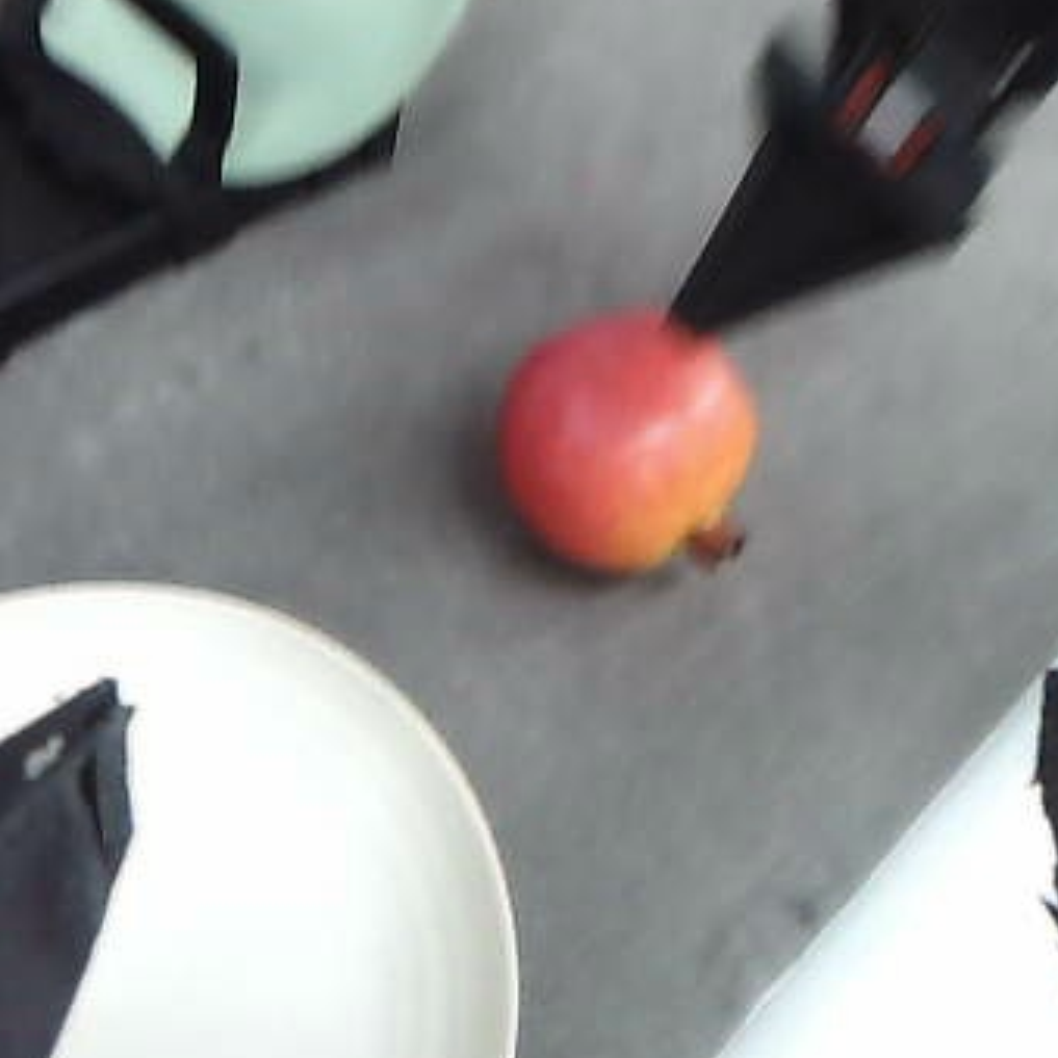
Since the white plate @ (307, 956) won't move, the fruit @ (625, 426) must go to the left in the image to meet it.
Sliding the white plate @ (307, 956) over to the fruit @ (625, 426) would move it in the image in this vertical direction: up.
